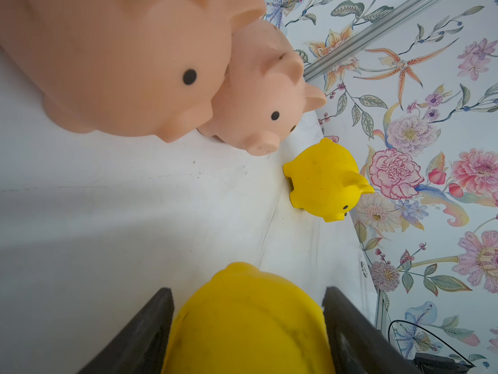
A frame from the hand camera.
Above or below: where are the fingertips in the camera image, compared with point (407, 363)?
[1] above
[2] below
1

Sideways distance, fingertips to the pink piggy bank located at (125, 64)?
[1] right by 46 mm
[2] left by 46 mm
2

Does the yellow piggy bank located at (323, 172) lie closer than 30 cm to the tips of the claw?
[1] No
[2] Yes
2

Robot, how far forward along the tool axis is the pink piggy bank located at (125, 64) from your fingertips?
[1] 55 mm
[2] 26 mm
2

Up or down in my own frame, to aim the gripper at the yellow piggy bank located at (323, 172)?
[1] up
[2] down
2

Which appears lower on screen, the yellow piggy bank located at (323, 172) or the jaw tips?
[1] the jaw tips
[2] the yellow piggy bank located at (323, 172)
1

